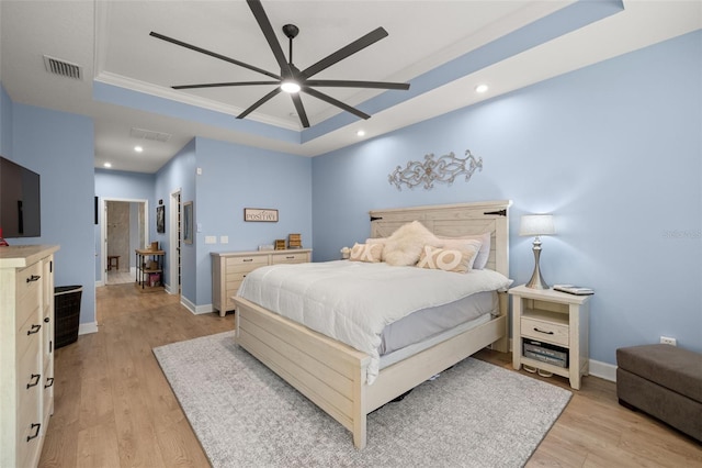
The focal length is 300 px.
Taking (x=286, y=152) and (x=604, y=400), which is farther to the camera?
(x=286, y=152)

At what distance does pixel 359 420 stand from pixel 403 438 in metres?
0.31

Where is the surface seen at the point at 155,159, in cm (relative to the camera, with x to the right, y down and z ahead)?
(-399, -151, 617)

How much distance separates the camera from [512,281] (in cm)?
306

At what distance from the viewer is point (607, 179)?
8.34ft

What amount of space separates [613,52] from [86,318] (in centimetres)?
597

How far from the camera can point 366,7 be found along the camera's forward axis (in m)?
2.36

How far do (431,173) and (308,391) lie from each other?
9.53 feet

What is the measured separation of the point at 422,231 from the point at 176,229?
4759 mm

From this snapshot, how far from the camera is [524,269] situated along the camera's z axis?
304cm

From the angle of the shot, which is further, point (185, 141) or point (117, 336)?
point (185, 141)

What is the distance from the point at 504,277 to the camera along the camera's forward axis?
304cm

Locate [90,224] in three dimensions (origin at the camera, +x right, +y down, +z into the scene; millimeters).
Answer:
(-3192, -114, 3709)

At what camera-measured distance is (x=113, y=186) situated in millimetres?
7113

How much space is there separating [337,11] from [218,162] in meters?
3.07

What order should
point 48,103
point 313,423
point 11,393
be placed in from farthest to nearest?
point 48,103, point 313,423, point 11,393

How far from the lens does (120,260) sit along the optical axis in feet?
30.8

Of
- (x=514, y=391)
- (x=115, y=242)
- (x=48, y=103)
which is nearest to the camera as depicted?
(x=514, y=391)

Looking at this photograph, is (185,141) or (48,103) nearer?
(48,103)

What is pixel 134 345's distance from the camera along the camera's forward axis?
3250 millimetres

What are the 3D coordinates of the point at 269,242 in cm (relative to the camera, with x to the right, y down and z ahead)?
(-142, 14, 527)

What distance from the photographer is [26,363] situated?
1291 millimetres

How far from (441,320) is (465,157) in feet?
6.81
